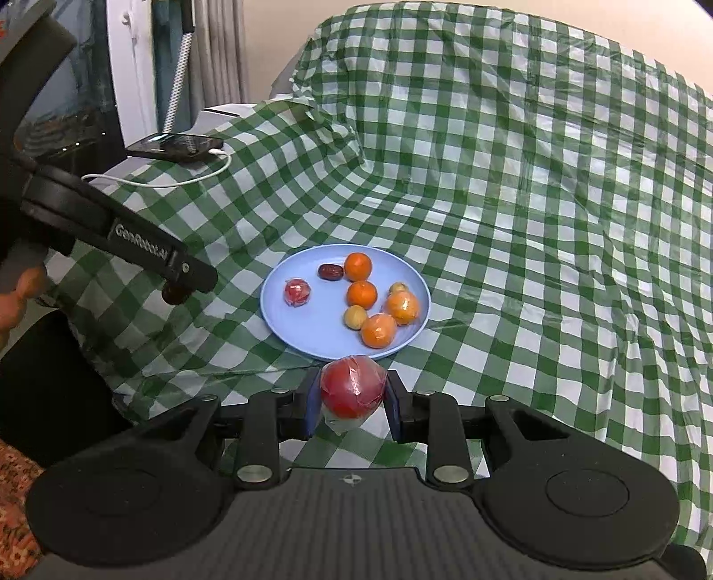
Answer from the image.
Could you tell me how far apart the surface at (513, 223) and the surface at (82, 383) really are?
685mm.
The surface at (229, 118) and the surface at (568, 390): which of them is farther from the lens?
The surface at (229, 118).
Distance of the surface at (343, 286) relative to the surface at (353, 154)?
343mm.
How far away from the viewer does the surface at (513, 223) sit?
549mm.
